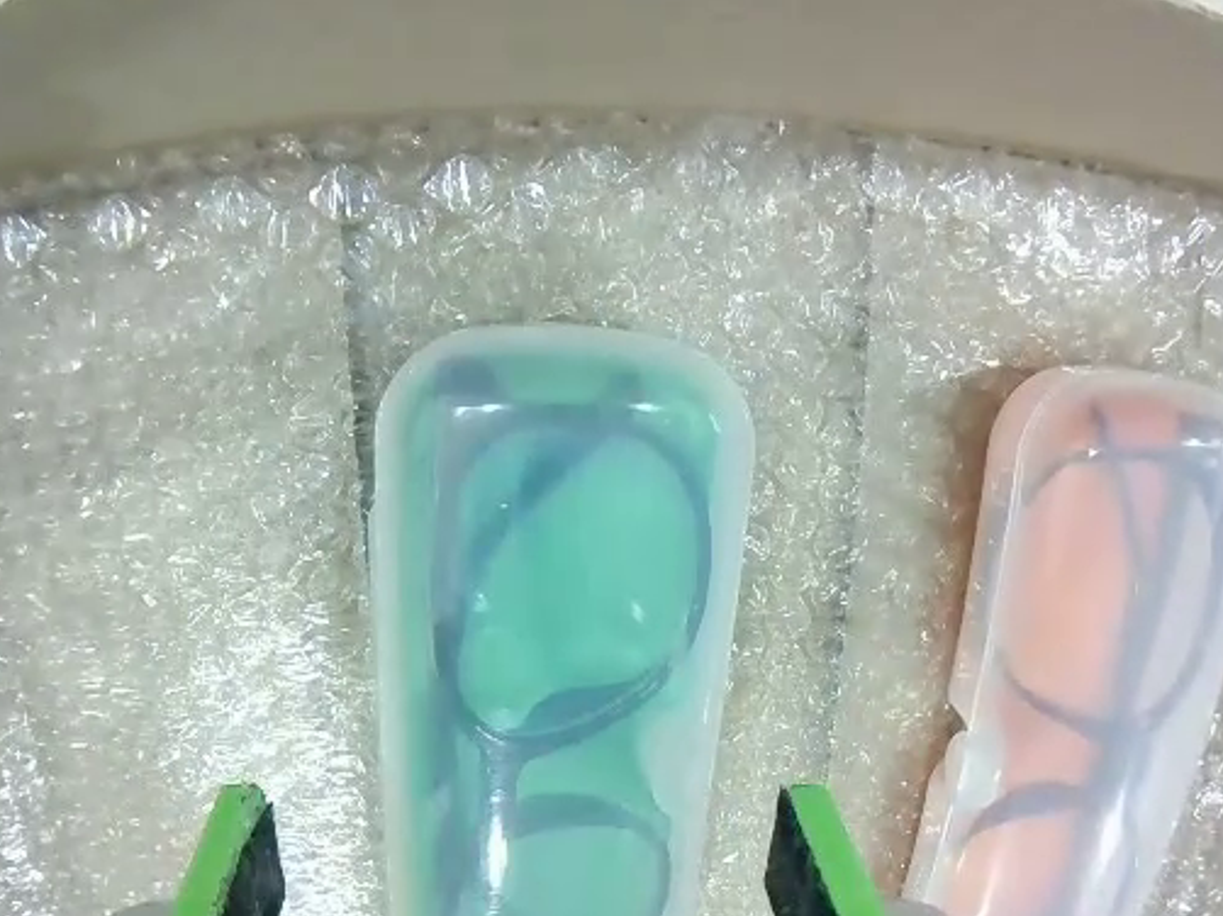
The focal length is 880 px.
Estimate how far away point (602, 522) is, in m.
0.147
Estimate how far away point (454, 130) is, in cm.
13.9
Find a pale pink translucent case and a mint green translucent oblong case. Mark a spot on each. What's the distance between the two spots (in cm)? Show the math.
Pale pink translucent case: pixel (1126, 481), depth ~ 14.9 cm
Mint green translucent oblong case: pixel (563, 466), depth ~ 14.3 cm
Offset in the image plane ~ 10.9 cm
Depth offset = 14.9 - 14.3 = 0.6 cm
Distance = sqrt(offset in the image plane**2 + depth offset**2) = sqrt(10.9**2 + 0.6**2) = 10.9 cm
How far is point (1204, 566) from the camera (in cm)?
15.6
